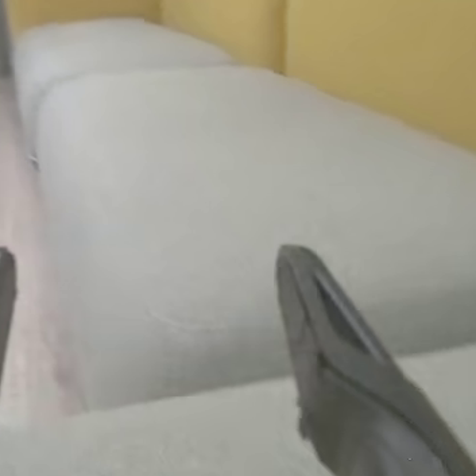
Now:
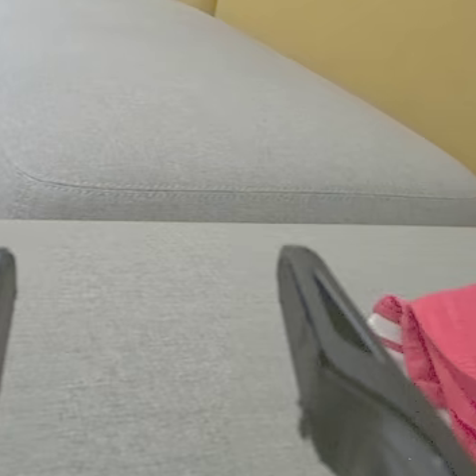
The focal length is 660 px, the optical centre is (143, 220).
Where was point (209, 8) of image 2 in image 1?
[280, 67]
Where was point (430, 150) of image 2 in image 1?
out of view
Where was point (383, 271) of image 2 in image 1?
out of view
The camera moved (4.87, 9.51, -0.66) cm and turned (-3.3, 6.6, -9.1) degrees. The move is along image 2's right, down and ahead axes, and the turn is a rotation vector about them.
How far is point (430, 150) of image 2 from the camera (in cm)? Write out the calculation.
Same point in image 1: out of view, so can't triangulate
Depth ≈ 76.2 cm
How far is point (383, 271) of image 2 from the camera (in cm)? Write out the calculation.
Same point in image 1: out of view, so can't triangulate
Depth ≈ 38.9 cm
